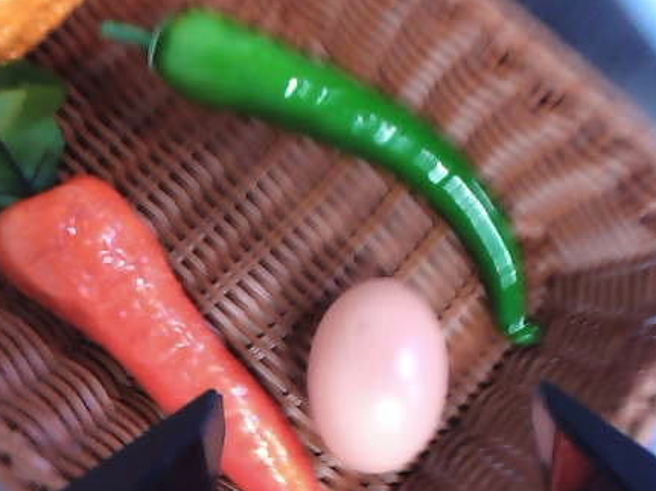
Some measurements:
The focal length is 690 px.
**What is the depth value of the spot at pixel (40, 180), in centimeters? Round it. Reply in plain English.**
The camera is separated from the spot at pixel (40, 180) by 23 centimeters.

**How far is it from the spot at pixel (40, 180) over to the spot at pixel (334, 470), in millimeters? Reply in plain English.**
From the spot at pixel (40, 180) to the spot at pixel (334, 470) it is 137 millimeters.

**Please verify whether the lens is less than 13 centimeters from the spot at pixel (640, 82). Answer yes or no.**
No

